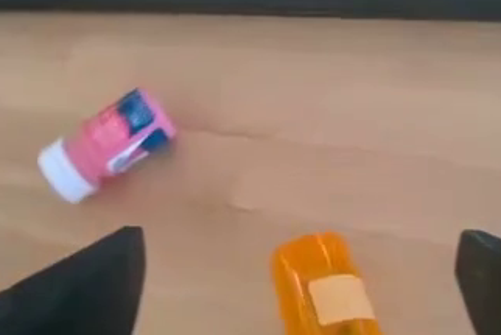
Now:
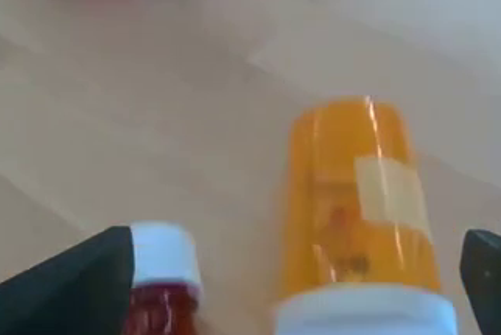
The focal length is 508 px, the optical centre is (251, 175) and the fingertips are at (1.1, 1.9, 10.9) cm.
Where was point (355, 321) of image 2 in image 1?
out of view
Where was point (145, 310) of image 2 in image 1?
out of view
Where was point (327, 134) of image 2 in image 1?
[294, 266]
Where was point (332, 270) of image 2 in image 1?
out of view
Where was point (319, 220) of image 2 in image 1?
[306, 328]
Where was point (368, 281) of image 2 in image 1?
out of view
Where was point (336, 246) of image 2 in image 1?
out of view
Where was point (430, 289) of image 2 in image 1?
out of view
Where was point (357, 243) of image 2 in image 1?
out of view
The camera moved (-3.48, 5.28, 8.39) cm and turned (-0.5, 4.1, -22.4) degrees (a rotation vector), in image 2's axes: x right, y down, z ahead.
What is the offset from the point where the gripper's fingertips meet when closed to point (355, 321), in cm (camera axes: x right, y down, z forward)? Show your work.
Match in image 1: out of view, so can't triangulate
Depth: about 11.9 cm
Right of the camera = (x - centre x) * depth / focal length = (355 - 251) * 11.9 / 508 = 2.4 cm
Down from the camera = (y - centre y) * depth / focal length = (321 - 175) * 11.9 / 508 = 3.4 cm
From the fingertips = (right, down, depth) - fingertips = (2.4, 3.4, 11.9) - (1.1, 1.9, 10.9) = (1.3, 1.5, 1.0) cm
Between the fingers? no
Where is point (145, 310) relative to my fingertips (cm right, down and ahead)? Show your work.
Match in image 1: out of view, so can't triangulate
Depth: about 13.9 cm
Right of the camera = (x - centre x) * depth / focal length = (145 - 251) * 13.9 / 508 = -2.9 cm
Down from the camera = (y - centre y) * depth / focal length = (310 - 175) * 13.9 / 508 = 3.7 cm
From the fingertips = (right, down, depth) - fingertips = (-2.9, 3.7, 13.9) - (1.1, 1.9, 10.9) = (-4.0, 1.8, 3.0) cm
Between the fingers? no
